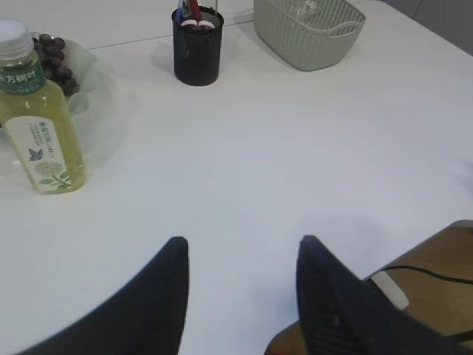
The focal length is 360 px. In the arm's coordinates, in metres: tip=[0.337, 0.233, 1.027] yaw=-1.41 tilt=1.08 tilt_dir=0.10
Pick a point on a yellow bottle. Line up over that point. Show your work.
Yellow bottle: at (35, 117)
Spot straight below the gripper: below the picture
Gap right in the picture ≈ -0.188 m
Gap up in the picture ≈ 0.215 m
Picture right, in the arm's axes = (cos(yaw), sin(yaw)) = (cos(-1.41), sin(-1.41)) = (0.160, -0.987)
Picture up, in the arm's axes = (-sin(yaw), cos(yaw)) = (0.987, 0.160)
Move = gap right × picture right + gap up × picture up = -0.188 × (0.160, -0.987) + 0.215 × (0.987, 0.160) = (0.182, 0.220) m
New position = tip + move = (0.337, 0.233) + (0.182, 0.220) = (0.519, 0.453) m
Distance to move = √(0.182² + 0.220²) = 0.286 m
Lined up before moving (within 0.02 m)? 0.286 ≥ 0.02, so no
